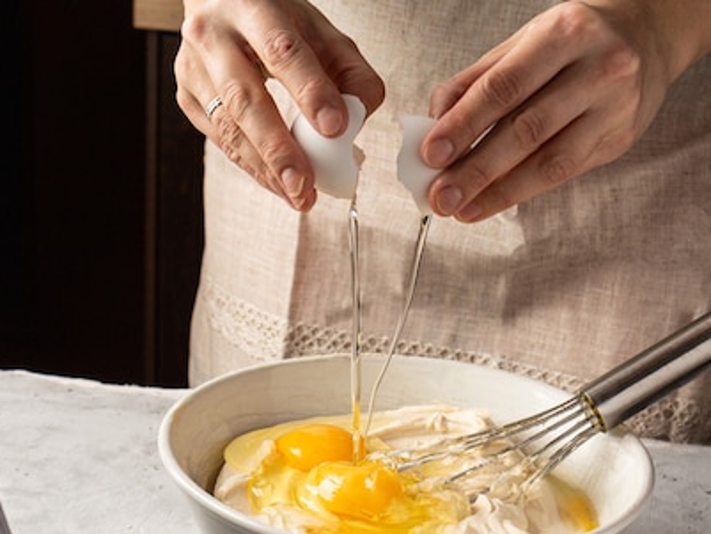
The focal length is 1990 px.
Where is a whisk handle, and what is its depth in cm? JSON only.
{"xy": [699, 346], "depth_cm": 103.0}
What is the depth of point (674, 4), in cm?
119.0
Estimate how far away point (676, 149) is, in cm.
137.4
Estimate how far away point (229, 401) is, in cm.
108.8
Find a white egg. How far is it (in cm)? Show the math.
Position in the image: (334, 151)
Edges: (334, 196), (343, 96)
Size in the image = √((343 − 334)² + (196 − 96)²) = 100 px
Actual size ≈ 5.2 cm
Distance from the camera = focal length × actual size / size in the image = 1990 × 5.2 / 100 = 103.5 cm
